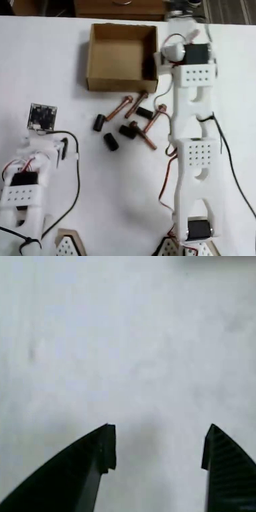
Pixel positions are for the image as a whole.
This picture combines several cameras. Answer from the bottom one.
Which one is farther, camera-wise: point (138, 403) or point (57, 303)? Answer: point (57, 303)
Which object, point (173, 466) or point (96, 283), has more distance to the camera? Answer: point (96, 283)
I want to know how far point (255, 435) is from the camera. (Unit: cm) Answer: 15.0
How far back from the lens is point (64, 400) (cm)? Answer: 17.6
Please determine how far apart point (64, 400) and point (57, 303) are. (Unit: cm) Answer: 6.8
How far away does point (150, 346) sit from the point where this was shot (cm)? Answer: 17.8
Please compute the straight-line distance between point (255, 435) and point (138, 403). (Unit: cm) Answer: 6.2
